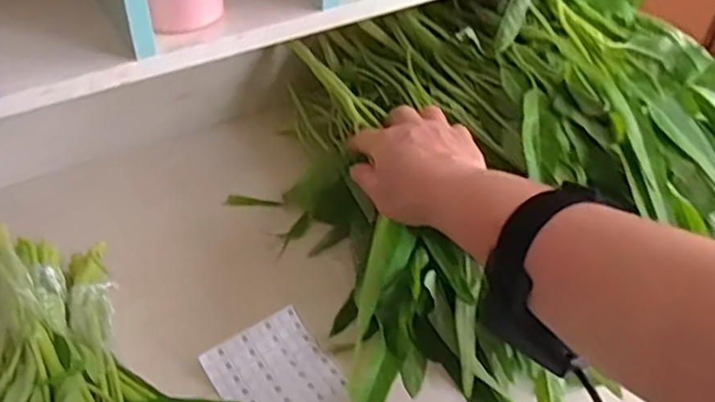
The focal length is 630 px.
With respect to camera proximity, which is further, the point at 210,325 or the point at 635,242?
the point at 210,325

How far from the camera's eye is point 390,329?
503 mm

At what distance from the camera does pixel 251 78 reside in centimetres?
70.8

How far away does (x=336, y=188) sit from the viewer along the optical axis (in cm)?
60.1

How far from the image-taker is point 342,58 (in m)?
0.67

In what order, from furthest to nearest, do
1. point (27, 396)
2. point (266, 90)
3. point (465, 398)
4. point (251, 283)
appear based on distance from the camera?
1. point (266, 90)
2. point (251, 283)
3. point (465, 398)
4. point (27, 396)

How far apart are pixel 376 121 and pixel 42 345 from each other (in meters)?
0.36

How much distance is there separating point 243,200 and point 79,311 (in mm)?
205

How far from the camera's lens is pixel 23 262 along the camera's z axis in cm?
44.1

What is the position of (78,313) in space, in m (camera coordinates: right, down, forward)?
(-0.216, 0.086, 0.453)

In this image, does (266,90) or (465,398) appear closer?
(465,398)

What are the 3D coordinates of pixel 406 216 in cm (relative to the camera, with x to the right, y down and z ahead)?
(3.3, 1.2, 46.4)

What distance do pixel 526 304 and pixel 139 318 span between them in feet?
0.99

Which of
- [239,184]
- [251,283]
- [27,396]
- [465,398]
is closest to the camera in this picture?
[27,396]

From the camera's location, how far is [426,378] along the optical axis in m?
0.48

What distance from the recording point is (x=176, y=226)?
58.7cm

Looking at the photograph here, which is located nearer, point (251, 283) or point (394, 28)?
point (251, 283)

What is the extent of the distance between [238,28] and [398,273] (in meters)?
0.23

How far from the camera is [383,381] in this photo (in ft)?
1.53

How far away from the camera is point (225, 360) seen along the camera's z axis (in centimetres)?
46.4

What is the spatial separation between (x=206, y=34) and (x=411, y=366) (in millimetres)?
294

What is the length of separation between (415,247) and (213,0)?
250 mm

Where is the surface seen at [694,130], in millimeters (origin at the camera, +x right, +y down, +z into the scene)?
(265, -54, 561)
